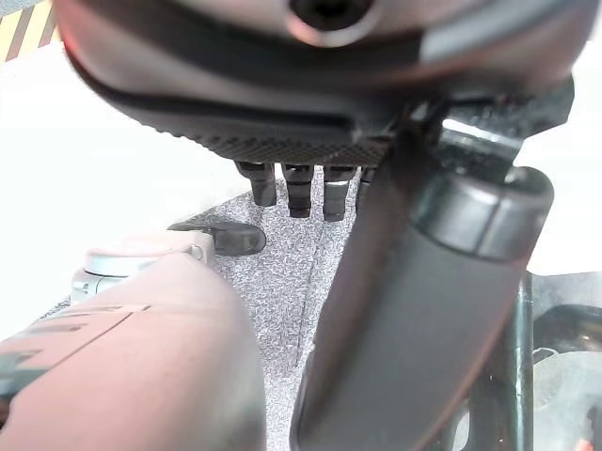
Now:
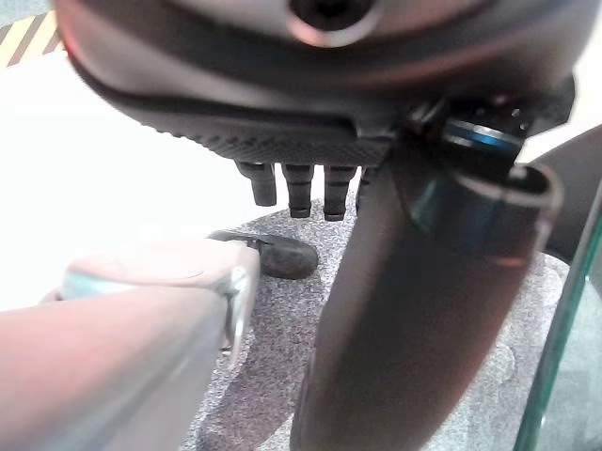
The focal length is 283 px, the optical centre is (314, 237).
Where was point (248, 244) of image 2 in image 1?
[204, 232]
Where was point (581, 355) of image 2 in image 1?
hidden
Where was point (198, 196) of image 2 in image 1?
[153, 196]
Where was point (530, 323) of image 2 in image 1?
hidden
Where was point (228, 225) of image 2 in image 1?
[184, 218]
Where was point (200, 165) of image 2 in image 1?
[150, 169]
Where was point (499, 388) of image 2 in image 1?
hidden
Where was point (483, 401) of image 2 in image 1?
hidden
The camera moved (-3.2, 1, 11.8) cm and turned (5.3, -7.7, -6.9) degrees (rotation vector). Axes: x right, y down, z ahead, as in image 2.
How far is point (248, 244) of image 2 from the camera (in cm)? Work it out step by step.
In image 1: (204, 232)
Lens distortion: small
Without the rotation = (204, 232) rotated by (-5.3, 7.7, 6.9) degrees = (246, 247)
Disparity in y = 247 - 244 = 3 px, too small to triangulate
Depth ≈ 45.6 cm
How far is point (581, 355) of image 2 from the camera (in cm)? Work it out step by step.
In image 1: hidden, so can't triangulate
Depth ≈ 19.3 cm
